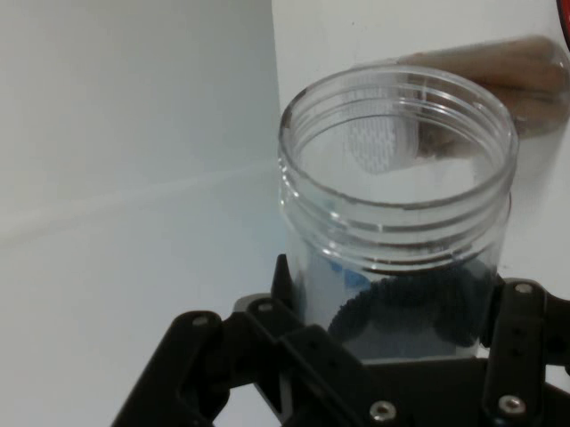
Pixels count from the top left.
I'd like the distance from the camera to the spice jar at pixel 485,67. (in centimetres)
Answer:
30.9
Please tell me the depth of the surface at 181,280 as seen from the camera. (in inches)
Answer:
34.2
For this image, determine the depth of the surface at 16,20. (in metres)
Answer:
0.693
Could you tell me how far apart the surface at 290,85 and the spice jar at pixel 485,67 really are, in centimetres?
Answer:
47.1
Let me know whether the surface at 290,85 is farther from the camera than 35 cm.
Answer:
yes
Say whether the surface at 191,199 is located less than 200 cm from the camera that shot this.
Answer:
yes
